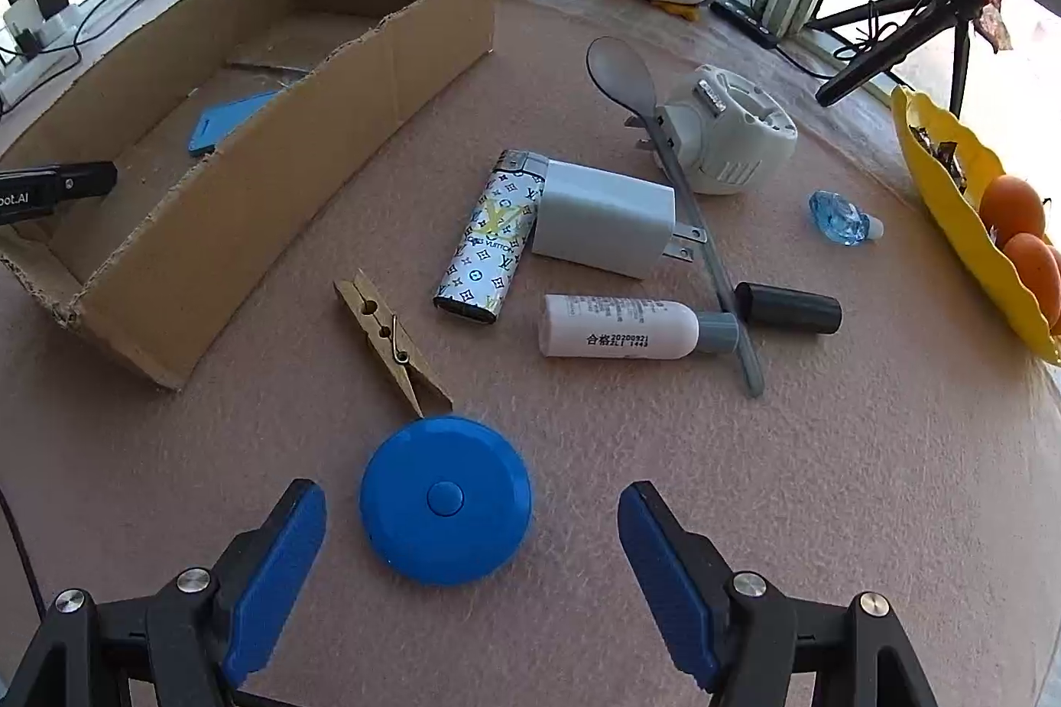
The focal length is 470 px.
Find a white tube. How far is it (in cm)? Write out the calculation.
Location: (627, 328)
Opposite edges: (636, 359), (638, 298)
Apparent size = √((638 − 636)² + (359 − 298)²) = 61 px
Actual size ≈ 2.0 cm
Distance from the camera = focal length × actual size ÷ apparent size = 470 × 2.0 ÷ 61 = 15.4 cm
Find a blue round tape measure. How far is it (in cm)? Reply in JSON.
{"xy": [445, 500], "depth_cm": 12.8}
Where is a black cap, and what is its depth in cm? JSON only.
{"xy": [784, 309], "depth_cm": 15.5}
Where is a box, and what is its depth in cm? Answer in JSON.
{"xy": [284, 137], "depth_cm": 13.4}
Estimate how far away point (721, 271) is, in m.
0.160
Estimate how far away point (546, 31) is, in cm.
24.9
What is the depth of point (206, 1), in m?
0.195
